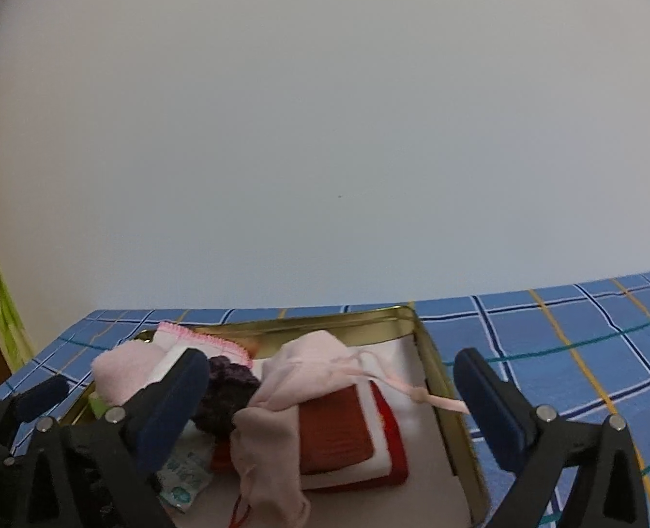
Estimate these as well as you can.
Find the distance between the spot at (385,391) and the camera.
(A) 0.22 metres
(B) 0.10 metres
(A)
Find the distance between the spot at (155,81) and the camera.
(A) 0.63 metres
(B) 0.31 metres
(B)
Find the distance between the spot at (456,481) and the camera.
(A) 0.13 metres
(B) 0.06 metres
(A)
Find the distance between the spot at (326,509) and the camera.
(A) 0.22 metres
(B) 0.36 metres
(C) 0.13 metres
(C)
